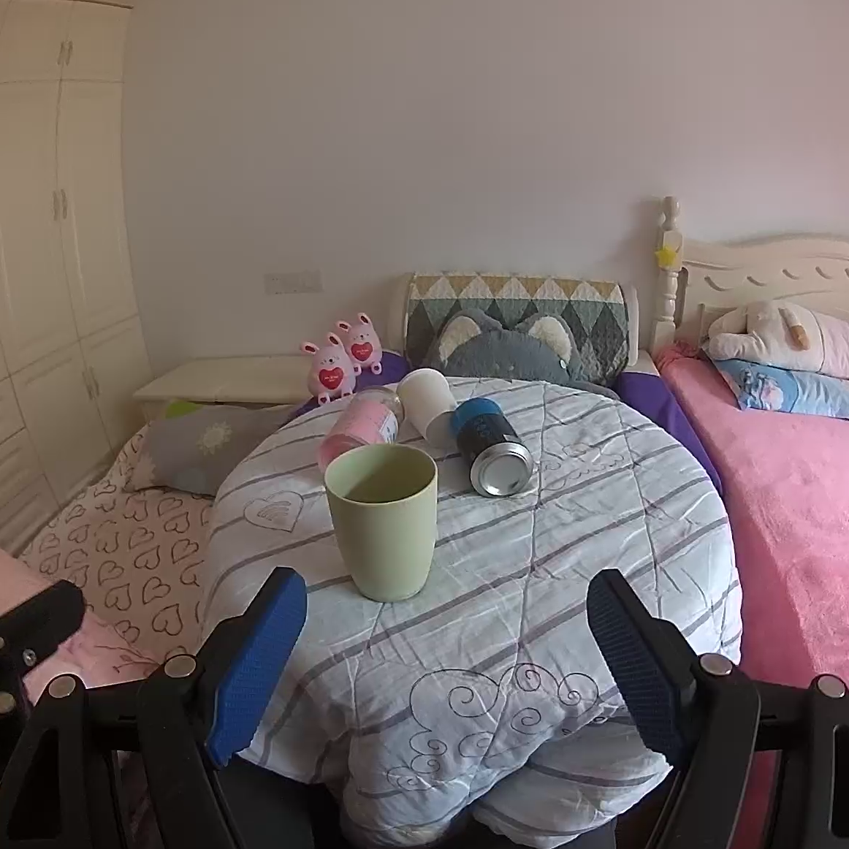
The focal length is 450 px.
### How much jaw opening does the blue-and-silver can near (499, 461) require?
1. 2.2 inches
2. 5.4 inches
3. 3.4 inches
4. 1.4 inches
1.

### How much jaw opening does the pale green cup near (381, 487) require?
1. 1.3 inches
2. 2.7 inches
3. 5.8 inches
2.

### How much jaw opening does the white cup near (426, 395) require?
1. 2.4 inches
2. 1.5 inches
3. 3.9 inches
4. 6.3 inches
1.

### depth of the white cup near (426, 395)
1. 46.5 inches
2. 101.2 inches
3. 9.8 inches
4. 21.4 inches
4.

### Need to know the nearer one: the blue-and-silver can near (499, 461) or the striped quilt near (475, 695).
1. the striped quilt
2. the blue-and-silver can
1.

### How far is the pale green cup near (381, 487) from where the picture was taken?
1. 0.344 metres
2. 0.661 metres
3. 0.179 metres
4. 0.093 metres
1.

